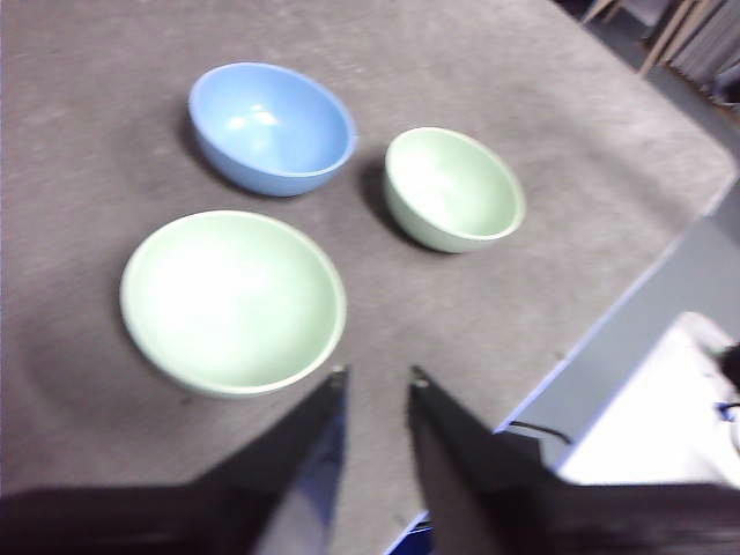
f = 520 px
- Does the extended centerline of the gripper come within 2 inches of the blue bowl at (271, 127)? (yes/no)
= no
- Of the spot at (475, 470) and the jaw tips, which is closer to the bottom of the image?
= the spot at (475, 470)
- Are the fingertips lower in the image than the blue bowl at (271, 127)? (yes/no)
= yes
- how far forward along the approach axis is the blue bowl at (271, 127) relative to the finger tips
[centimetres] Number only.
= 40.3
